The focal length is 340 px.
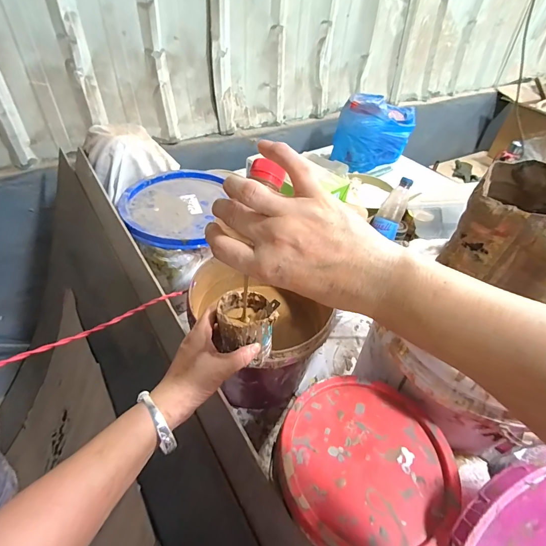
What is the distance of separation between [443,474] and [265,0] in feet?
4.273

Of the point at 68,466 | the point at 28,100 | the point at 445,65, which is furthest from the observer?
the point at 445,65

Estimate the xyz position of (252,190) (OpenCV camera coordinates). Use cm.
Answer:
(-1.4, -5.5, 22.7)

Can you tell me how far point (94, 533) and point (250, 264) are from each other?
25.8cm

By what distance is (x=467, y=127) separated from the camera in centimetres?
206.1

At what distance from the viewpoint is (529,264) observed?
0.289m

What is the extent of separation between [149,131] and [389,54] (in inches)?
42.94

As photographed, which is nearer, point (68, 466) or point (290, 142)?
point (68, 466)

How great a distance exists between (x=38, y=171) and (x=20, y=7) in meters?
0.398

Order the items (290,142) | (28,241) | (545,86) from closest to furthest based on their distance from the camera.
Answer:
(28,241), (290,142), (545,86)

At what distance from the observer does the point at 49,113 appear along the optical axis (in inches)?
36.91

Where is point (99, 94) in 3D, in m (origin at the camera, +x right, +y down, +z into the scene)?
(-0.508, -0.524, 0.977)

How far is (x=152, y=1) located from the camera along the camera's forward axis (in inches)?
35.75

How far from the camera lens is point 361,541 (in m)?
0.323

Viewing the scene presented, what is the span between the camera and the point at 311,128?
1.437m

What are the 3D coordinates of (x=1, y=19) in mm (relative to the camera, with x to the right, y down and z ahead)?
(-639, -595, 779)

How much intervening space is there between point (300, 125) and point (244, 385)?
45.15 inches

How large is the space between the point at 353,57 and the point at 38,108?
45.53 inches

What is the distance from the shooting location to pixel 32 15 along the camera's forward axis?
804 millimetres

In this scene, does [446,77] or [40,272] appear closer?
[40,272]

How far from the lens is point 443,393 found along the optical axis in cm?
38.6

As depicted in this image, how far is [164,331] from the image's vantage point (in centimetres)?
56.1

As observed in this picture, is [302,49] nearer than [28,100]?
No
